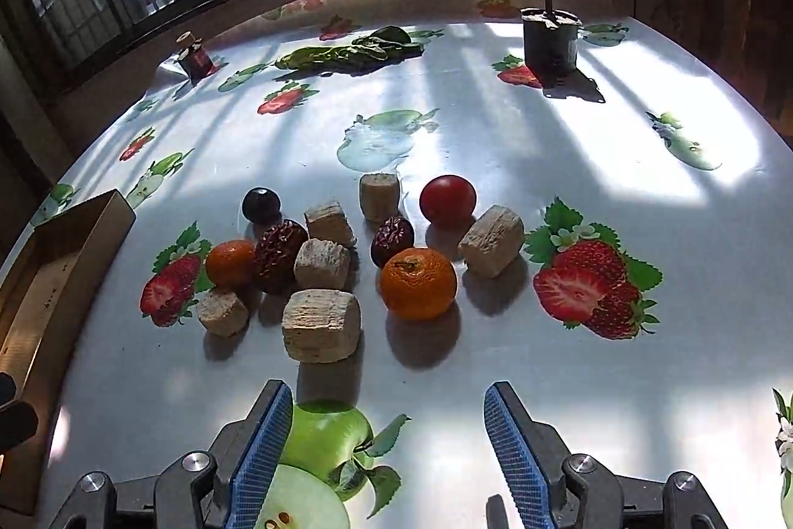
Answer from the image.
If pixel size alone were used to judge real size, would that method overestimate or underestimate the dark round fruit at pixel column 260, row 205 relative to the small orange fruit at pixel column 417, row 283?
underestimate
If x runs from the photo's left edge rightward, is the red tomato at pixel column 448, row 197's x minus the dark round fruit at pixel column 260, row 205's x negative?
no
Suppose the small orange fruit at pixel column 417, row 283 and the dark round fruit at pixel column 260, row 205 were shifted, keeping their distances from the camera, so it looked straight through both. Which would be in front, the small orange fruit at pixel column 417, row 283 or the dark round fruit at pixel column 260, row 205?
the small orange fruit
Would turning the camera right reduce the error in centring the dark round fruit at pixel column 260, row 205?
no
